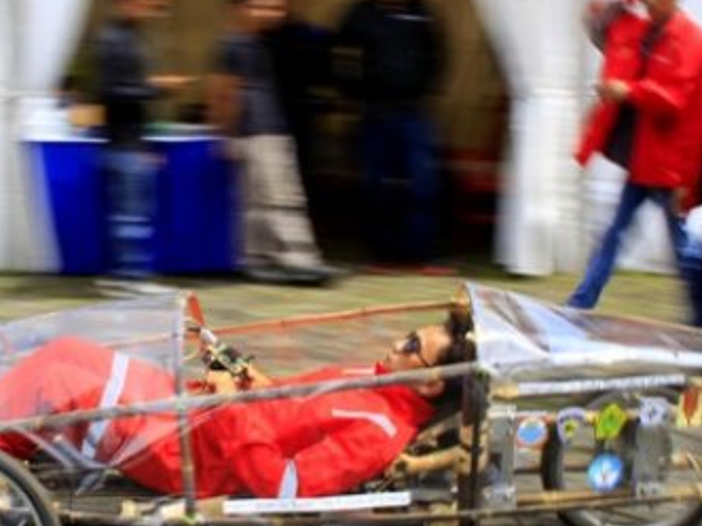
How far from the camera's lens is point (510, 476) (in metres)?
3.99

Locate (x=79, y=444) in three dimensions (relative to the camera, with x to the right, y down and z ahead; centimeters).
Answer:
(-77, 52, 392)

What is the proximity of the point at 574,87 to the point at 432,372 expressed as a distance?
170 inches

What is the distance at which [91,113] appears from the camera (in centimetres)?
778

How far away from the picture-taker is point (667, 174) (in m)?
5.98

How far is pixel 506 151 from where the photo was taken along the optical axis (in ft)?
27.4

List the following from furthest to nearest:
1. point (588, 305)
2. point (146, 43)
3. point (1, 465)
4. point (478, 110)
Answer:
1. point (478, 110)
2. point (146, 43)
3. point (588, 305)
4. point (1, 465)

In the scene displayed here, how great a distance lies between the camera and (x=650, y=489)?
13.5 ft

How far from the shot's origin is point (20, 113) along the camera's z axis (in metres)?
7.89

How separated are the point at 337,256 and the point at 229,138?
1.44 metres

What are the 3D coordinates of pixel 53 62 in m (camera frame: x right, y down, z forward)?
(-1.69, -1.14, 7.85)

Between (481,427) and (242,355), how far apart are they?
110cm

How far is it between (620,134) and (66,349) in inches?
121

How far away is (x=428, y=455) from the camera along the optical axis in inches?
157

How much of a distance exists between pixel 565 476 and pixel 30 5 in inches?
194

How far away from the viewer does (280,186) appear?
7.70 m

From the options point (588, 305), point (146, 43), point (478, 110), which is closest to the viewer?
point (588, 305)

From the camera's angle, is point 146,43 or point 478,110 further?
point 478,110

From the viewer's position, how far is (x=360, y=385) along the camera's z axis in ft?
12.8

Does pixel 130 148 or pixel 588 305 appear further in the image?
pixel 130 148

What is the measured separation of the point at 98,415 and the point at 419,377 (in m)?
0.90

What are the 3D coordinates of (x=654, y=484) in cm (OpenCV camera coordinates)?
(89, 66, 412)
